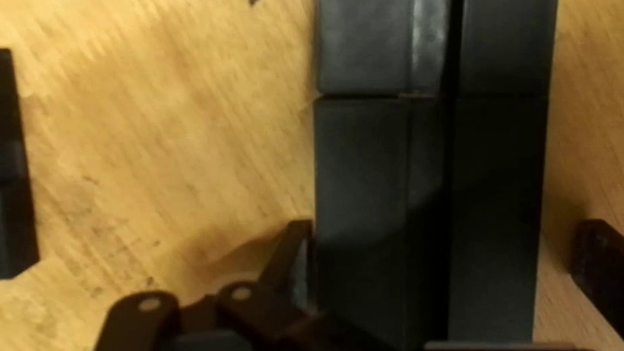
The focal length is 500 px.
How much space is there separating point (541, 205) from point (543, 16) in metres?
0.05

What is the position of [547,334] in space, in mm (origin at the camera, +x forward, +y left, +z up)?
(162, -79, -53)

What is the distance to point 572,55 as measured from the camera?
14.3cm

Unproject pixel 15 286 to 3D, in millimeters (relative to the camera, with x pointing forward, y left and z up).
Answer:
(161, 91, -34)

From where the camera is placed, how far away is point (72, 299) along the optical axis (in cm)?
16.2

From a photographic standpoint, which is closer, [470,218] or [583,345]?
[470,218]

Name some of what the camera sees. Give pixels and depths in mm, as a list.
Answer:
- end bar [363,164]: 137 mm

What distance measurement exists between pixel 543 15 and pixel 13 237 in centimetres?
15.9

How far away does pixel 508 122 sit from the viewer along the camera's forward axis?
0.14 metres

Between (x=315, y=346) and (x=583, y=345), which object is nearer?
(x=315, y=346)

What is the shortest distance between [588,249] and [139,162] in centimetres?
13.7

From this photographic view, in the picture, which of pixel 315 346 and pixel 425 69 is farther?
pixel 425 69

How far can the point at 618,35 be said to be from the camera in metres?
0.14

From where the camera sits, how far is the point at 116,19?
14.4 cm

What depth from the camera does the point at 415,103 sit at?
135 millimetres

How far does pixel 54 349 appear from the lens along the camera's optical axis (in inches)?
6.51

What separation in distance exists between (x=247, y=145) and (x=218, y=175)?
1.3 cm

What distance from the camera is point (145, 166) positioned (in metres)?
0.15
